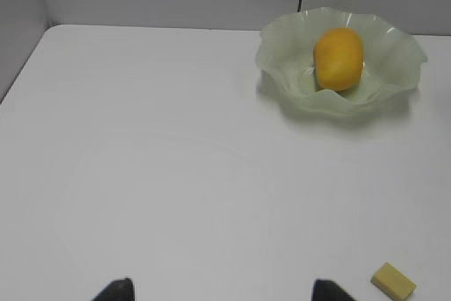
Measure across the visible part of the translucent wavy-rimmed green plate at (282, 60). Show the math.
Physical size ≈ 19.6 cm
Edge pixels: (257, 53), (419, 77)
Size in pixels = √((419 - 257)² + (77 - 53)²) = 164 px
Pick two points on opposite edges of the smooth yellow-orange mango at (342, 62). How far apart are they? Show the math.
Physical size ≈ 6.3 cm
Edge pixels: (313, 62), (363, 62)
Size in pixels = 363 - 313 = 50 px
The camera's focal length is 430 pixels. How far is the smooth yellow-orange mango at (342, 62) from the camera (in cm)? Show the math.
Depth = focal length × physical size / size in pixels = 430 × 6.3 / 50 = 54.2 cm
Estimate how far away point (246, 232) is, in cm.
43.0
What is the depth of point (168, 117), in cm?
54.8
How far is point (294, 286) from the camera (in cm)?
39.1
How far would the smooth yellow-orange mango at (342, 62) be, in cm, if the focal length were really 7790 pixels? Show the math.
Depth = focal length × physical size / size in pixels = 7790 × 6.3 / 50 = 981.5 cm
